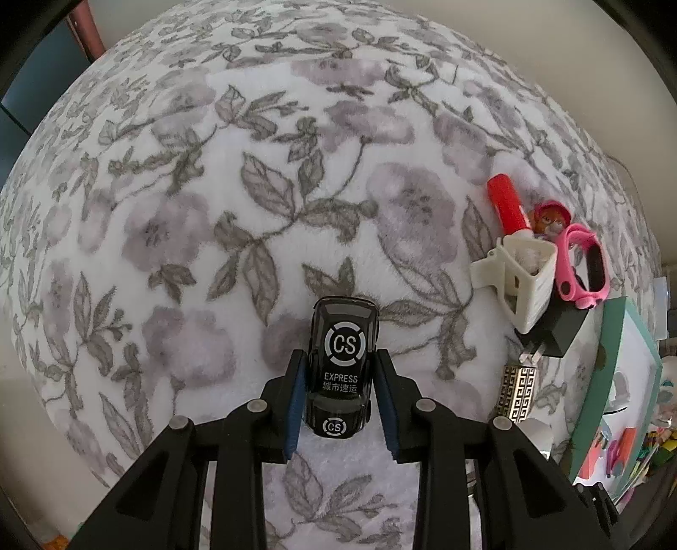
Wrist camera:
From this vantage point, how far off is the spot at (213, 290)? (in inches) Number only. 5.2
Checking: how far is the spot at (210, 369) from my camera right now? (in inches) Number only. 5.0
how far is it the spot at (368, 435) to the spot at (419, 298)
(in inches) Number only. 3.3
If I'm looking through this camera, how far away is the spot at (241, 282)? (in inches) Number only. 5.3
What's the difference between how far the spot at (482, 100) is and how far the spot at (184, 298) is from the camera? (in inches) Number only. 1.8
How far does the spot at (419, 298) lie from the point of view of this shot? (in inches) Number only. 5.6
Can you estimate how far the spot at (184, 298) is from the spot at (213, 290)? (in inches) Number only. 0.8
